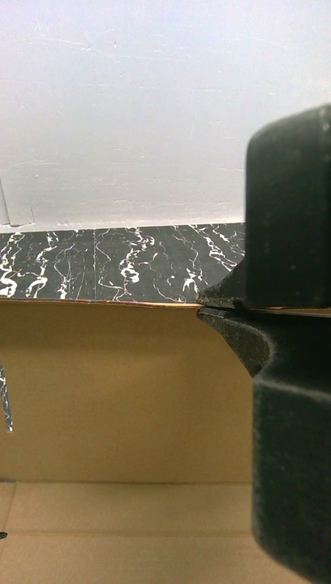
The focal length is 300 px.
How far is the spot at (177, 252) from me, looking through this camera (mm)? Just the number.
514
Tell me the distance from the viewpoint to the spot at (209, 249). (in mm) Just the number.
530
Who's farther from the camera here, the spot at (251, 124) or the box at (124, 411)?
spot at (251, 124)
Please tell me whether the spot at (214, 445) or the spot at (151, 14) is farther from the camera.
spot at (151, 14)
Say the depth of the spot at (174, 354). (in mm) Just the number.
176
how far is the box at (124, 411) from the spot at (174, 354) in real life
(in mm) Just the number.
51
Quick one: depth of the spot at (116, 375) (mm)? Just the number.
179
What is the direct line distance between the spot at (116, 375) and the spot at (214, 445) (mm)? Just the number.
83
